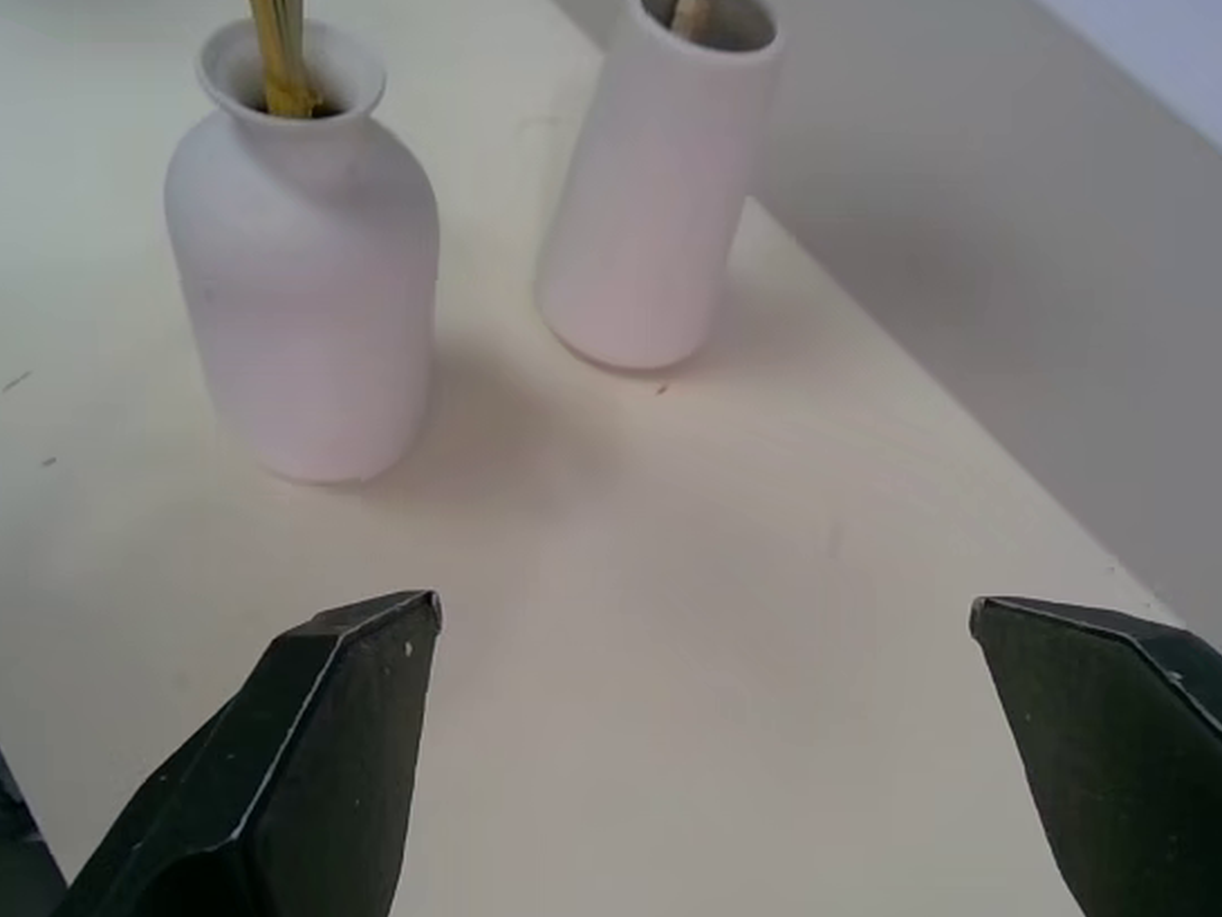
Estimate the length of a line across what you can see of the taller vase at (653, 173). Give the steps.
Real span ≈ 7.2 cm
Endpoints: (575, 152), (746, 199)
Span in pixels = sqrt((746 - 575)^2 + (199 - 152)^2) = 177 px
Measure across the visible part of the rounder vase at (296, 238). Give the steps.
Real span ≈ 7.3 cm
Endpoints: (171, 238), (438, 238)
Span in pixels = 438 - 171 = 267 px
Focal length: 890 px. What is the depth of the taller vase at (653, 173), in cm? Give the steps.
Depth = focal length * real span / span in pixels = 890 * 7.2 / 177 = 36.2 cm
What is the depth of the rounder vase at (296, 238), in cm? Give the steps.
Depth = focal length * real span / span in pixels = 890 * 7.3 / 267 = 24.3 cm
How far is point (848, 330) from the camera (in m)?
0.463
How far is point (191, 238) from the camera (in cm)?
24.2
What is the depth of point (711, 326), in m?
0.434
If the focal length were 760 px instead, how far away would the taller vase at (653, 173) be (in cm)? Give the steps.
Depth = focal length * real span / span in pixels = 760 * 7.2 / 177 = 30.9 cm
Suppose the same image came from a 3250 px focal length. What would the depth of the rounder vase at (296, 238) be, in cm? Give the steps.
Depth = focal length * real span / span in pixels = 3250 * 7.3 / 267 = 88.9 cm
